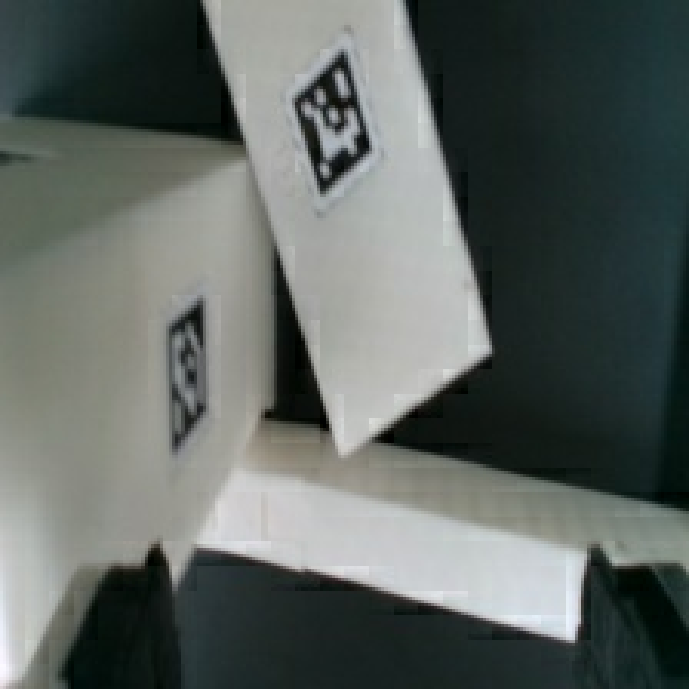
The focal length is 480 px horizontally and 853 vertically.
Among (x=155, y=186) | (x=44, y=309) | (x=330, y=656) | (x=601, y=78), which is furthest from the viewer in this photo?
(x=330, y=656)

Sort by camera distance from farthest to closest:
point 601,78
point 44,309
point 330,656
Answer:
point 330,656, point 601,78, point 44,309

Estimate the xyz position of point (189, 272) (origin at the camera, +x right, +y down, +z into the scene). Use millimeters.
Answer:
(-45, -11, 136)

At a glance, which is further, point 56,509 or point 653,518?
point 653,518

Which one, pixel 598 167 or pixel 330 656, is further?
pixel 330 656

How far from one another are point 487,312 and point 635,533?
69mm

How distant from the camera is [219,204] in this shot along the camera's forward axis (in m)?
0.15

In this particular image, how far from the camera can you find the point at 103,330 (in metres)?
0.10

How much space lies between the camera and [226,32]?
6.35 inches

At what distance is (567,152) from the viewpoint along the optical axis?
0.582 ft

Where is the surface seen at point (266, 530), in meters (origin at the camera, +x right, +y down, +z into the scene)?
(-0.032, 0.042, 0.189)

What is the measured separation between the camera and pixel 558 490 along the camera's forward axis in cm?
19.0

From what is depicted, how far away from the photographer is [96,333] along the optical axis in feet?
0.33

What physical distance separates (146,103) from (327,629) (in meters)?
0.15

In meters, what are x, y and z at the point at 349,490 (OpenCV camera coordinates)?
(0.000, 0.032, 0.183)

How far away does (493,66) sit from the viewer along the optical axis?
17.7 cm

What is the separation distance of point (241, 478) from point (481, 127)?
118mm

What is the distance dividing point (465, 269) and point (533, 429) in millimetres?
60

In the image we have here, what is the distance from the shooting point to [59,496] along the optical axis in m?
0.09

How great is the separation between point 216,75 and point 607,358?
0.17 metres

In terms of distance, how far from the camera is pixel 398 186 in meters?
0.16

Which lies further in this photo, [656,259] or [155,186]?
[656,259]

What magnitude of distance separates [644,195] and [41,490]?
18.9 centimetres
